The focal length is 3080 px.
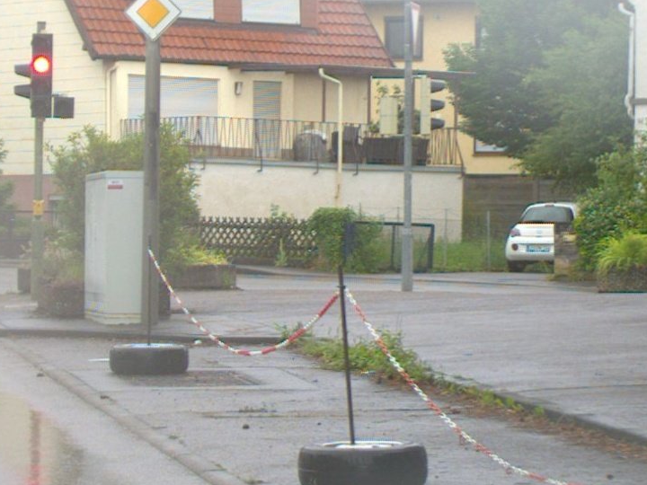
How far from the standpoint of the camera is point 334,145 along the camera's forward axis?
69526 millimetres

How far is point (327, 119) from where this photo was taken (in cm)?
6997

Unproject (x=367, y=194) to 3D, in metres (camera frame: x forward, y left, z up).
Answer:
(66.61, -0.96, 1.03)

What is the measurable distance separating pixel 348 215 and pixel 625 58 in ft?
28.9

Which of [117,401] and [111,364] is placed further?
[111,364]

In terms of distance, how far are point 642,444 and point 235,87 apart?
51.3m

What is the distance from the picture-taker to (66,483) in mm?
15614

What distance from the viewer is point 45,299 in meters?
35.3

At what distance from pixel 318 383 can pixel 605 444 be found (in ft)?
17.8

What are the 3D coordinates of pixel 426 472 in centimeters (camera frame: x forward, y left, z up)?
(1457, -48, -108)

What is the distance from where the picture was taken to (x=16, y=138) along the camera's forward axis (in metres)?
66.0

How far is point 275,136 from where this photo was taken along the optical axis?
225ft

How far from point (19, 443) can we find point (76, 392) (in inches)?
160

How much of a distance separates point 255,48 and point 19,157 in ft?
20.4

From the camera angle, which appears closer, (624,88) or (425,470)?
(425,470)

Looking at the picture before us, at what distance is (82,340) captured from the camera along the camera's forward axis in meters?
28.8

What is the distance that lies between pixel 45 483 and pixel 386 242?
146ft

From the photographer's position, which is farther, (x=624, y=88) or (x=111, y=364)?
(x=624, y=88)

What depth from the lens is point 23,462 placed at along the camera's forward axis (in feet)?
54.5

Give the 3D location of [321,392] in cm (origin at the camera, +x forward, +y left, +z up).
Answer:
(2145, 2, -104)

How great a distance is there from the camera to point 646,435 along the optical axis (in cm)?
1734

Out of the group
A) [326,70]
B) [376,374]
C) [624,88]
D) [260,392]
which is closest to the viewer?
[260,392]

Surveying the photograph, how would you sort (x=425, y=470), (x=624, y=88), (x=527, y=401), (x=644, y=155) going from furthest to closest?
(x=624, y=88) → (x=644, y=155) → (x=527, y=401) → (x=425, y=470)
